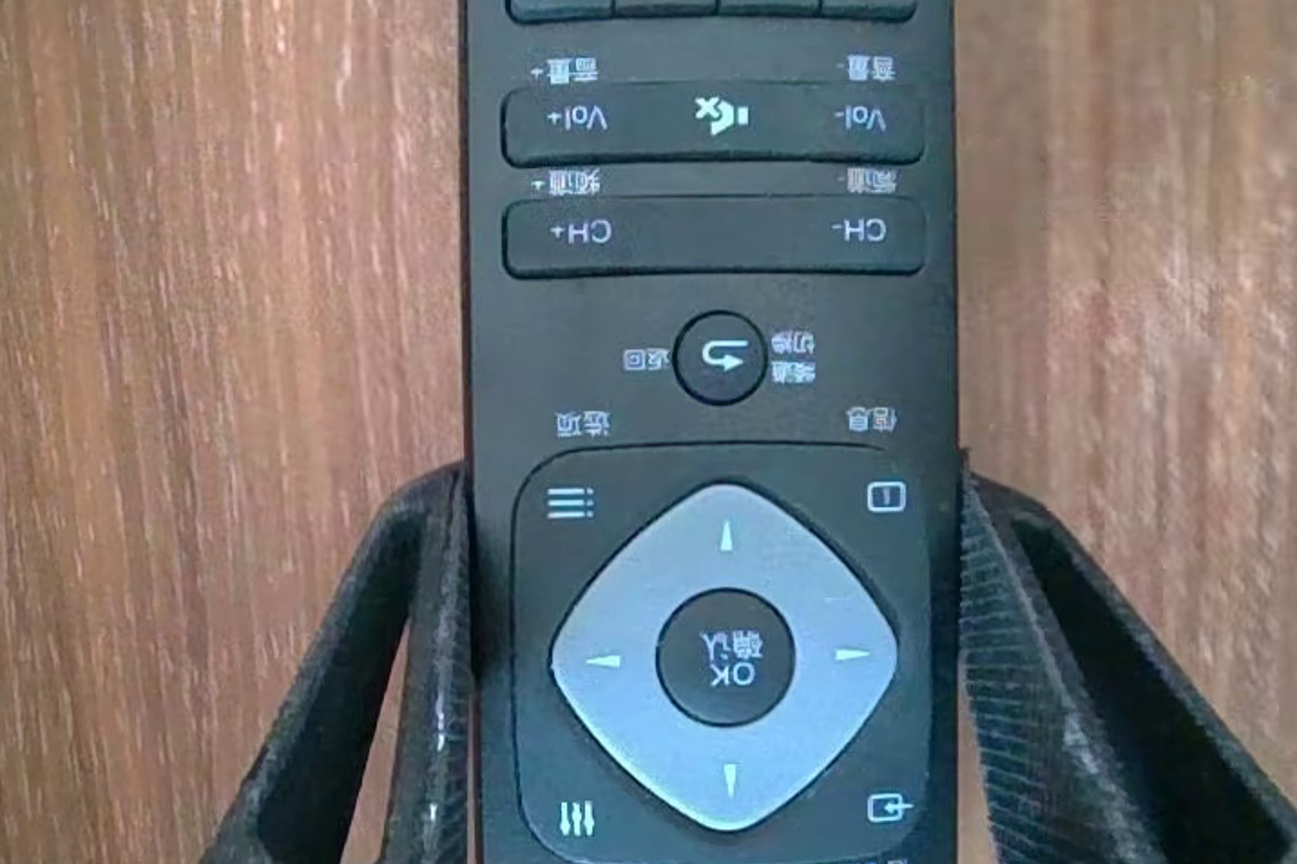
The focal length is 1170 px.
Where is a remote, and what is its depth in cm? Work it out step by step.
Location: (716, 236)
Endpoints: (472, 526), (954, 523)
Apparent span = √((954 − 472)² + (526 − 523)²) = 482 px
Actual span ≈ 4.8 cm
Distance = focal length × actual span ÷ apparent span = 1170 × 4.8 ÷ 482 = 11.7 cm
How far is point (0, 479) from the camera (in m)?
0.16
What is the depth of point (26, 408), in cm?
15.7
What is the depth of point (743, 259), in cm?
11.2
